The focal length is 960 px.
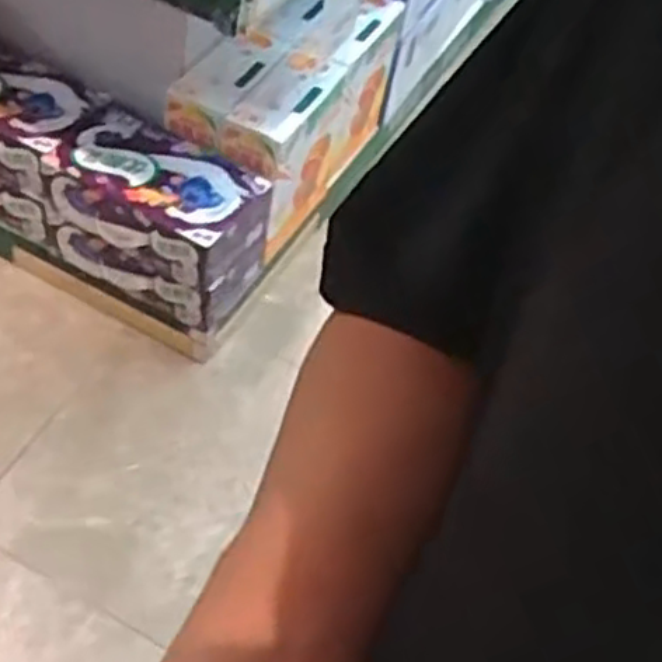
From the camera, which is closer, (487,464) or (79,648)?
(487,464)

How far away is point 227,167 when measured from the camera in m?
1.58

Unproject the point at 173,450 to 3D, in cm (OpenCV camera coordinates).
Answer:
(-26.9, 20.3, 159.8)

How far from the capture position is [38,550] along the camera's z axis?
1.46m

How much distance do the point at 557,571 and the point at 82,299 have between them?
1481 millimetres

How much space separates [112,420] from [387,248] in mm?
1265

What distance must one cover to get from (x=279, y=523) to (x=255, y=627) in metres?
0.04

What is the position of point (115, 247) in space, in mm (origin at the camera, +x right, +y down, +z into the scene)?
(-359, -138, 1570)

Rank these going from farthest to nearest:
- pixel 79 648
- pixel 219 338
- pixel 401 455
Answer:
1. pixel 219 338
2. pixel 79 648
3. pixel 401 455

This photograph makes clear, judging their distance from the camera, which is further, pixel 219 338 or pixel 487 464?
pixel 219 338

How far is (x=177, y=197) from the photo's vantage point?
1537mm

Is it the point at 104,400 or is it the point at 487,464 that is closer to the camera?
the point at 487,464

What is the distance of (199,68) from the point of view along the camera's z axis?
1568 mm

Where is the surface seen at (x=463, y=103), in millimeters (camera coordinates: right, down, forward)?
(49, -87, 379)

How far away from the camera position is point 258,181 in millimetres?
1571

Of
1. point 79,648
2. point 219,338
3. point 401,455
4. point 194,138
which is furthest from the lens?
point 219,338

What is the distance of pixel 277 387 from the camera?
174.7cm

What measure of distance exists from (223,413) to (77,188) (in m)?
0.46

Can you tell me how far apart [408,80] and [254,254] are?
1.893ft

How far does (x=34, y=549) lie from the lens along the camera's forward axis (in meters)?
1.46

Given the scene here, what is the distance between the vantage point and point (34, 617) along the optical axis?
1.41 metres

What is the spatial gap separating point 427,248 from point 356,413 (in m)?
0.07

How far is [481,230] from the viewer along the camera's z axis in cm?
35.9
